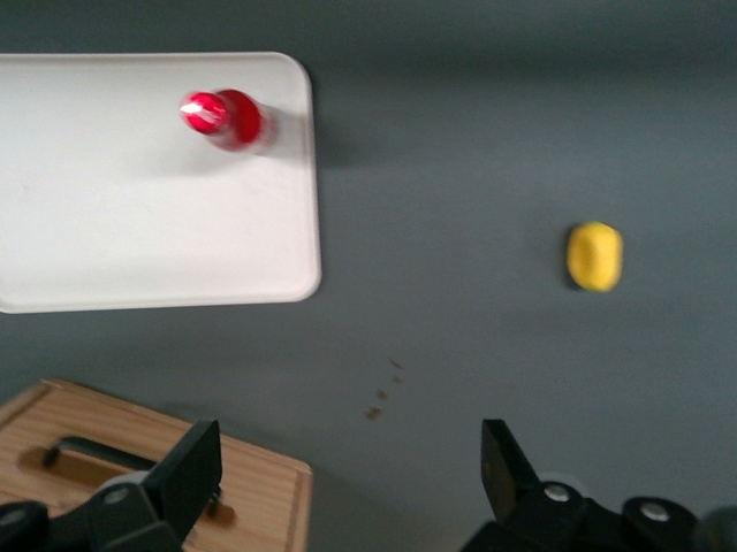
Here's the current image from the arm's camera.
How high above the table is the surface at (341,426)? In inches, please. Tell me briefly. It's 0 inches up.
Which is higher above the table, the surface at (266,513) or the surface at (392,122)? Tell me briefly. It's the surface at (266,513).
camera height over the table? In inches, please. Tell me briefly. The camera is at 20 inches.
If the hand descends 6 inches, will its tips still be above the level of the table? yes
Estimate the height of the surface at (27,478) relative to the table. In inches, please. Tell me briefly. Its height is 6 inches.
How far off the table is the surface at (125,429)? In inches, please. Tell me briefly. Its height is 2 inches.
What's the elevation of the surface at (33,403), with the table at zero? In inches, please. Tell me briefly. Its height is 2 inches.
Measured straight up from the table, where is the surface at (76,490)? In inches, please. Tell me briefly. Its height is 6 inches.
